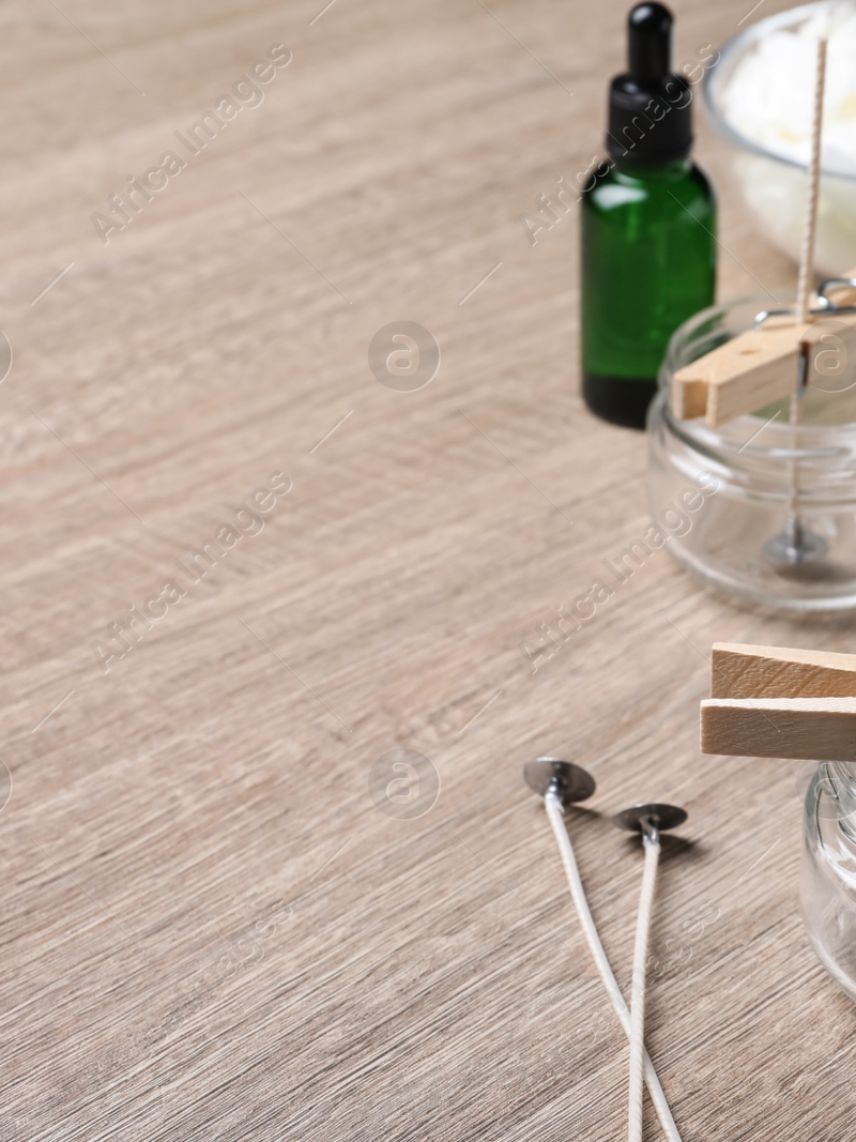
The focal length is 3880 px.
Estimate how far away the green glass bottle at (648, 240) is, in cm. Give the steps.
Endpoints: (643, 2), (643, 427)
Actual size ≈ 8.8 cm
Apparent size = 427 − 2 = 425 px
Depth = focal length × actual size ÷ apparent size = 3880 × 8.8 ÷ 425 = 80.3 cm
